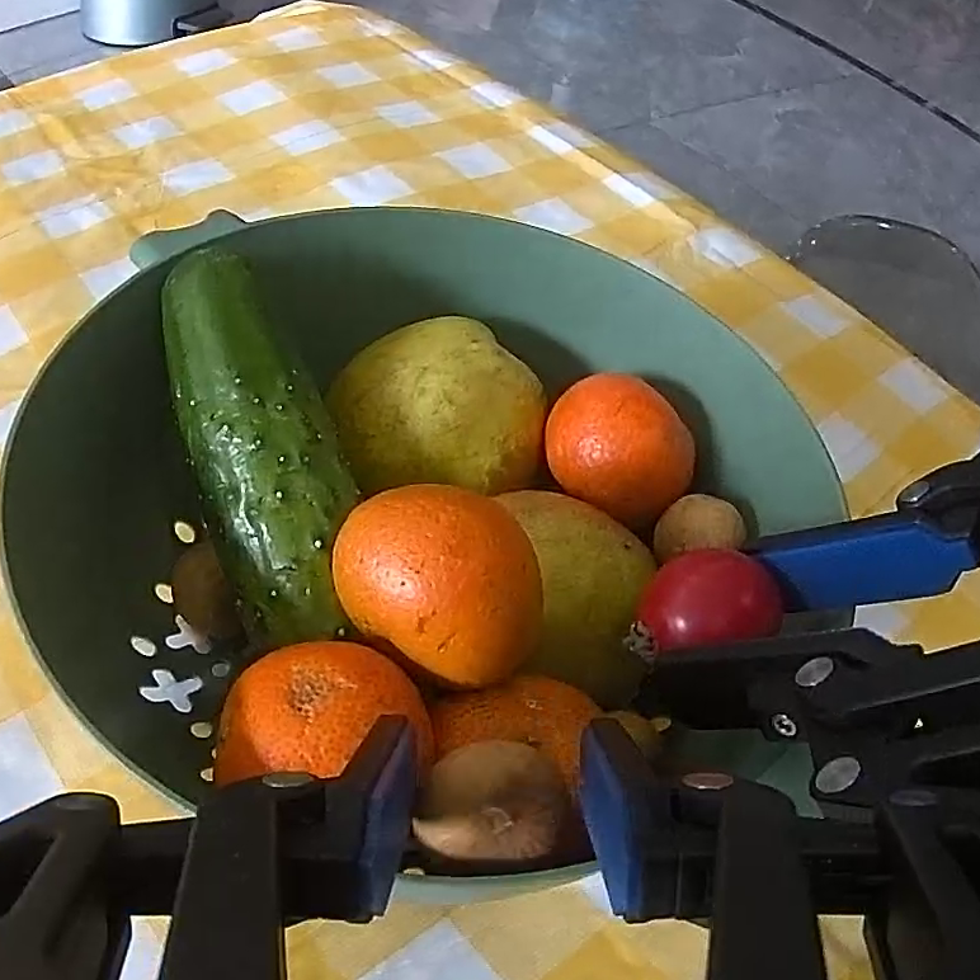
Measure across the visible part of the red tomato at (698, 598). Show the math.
Real size ≈ 3.0 cm
Opposite edges: (637, 610), (775, 584)
Size in the image = √((775 − 637)² + (610 − 584)²) = 140 px
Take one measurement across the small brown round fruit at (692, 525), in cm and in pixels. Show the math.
Real size ≈ 2.4 cm
Opposite edges: (653, 533), (742, 516)
Size in the image = √((742 − 653)² + (533 − 516)²) = 91 px
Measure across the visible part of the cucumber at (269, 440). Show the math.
Real size ≈ 3.6 cm
Opposite edges: (192, 466), (331, 420)
Size in the image = √((331 − 192)² + (466 − 420)²) = 146 px
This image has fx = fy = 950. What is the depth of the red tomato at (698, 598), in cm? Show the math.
Depth = focal length × real size / size in the image = 950 × 3.0 / 140 = 20.4 cm
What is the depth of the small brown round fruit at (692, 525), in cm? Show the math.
Depth = focal length × real size / size in the image = 950 × 2.4 / 91 = 25.1 cm
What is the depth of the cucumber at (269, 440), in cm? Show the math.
Depth = focal length × real size / size in the image = 950 × 3.6 / 146 = 23.4 cm
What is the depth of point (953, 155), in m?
1.638
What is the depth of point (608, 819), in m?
0.113
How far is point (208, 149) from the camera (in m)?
0.426
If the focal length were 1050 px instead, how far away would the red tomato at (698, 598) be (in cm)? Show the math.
Depth = focal length × real size / size in the image = 1050 × 3.0 / 140 = 22.5 cm
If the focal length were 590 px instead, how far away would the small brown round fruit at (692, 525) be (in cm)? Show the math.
Depth = focal length × real size / size in the image = 590 × 2.4 / 91 = 15.6 cm
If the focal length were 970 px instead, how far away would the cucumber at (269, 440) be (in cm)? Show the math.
Depth = focal length × real size / size in the image = 970 × 3.6 / 146 = 23.9 cm
